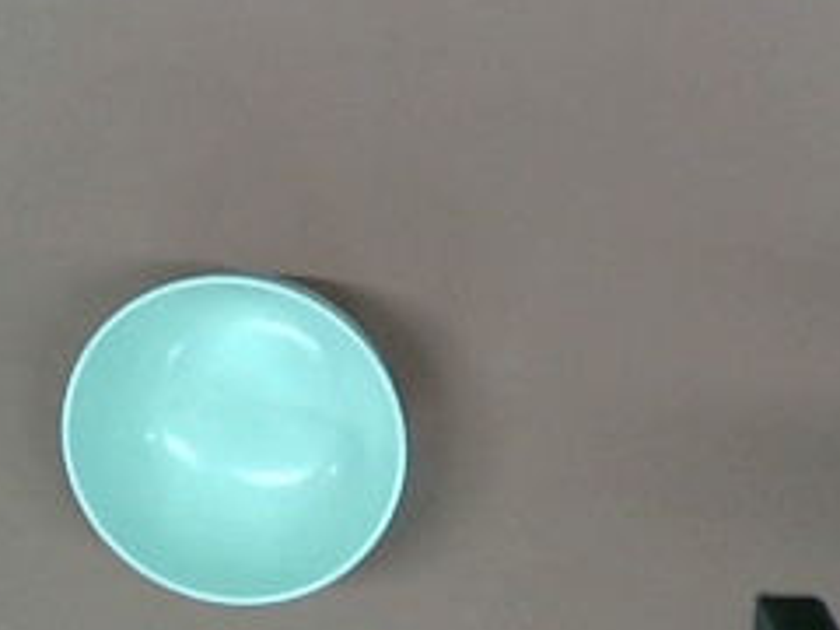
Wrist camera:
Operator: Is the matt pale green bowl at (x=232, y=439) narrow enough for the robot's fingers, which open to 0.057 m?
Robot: No
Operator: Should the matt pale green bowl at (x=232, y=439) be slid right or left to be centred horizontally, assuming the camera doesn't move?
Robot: Right
